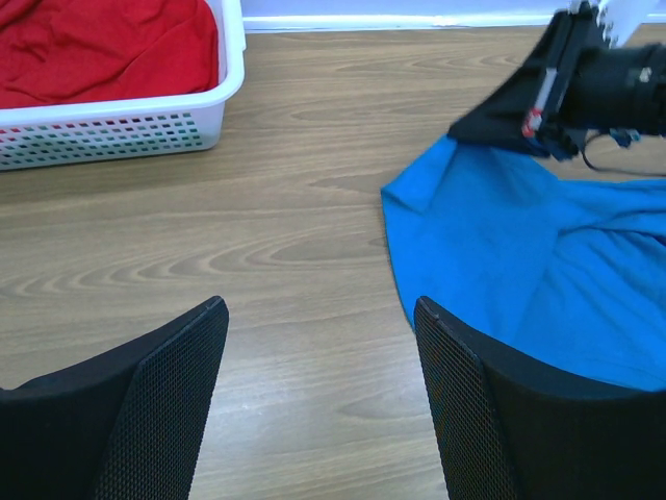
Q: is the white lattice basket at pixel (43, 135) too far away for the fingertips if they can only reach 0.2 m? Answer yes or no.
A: yes
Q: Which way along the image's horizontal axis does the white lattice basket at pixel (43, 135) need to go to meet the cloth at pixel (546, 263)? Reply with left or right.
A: right
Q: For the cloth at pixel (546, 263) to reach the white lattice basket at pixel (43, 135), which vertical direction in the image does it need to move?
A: up
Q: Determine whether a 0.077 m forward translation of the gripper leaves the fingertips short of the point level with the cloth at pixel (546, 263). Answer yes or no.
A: yes
